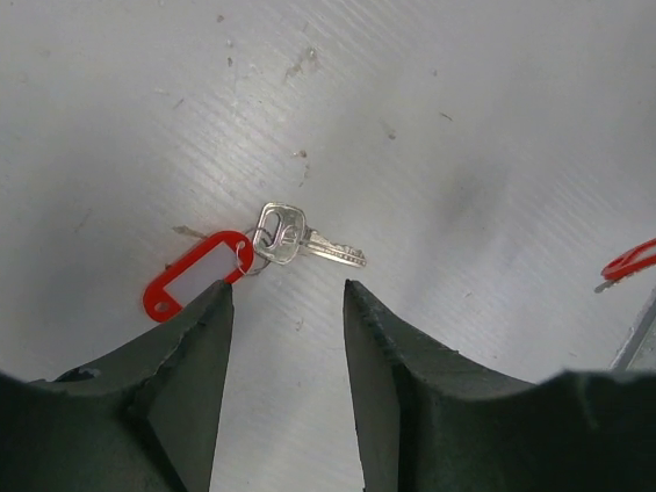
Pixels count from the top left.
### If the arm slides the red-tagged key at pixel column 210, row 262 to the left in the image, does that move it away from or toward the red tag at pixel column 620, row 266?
Away from.

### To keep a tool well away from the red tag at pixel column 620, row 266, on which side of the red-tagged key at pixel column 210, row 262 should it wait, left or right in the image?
Left.

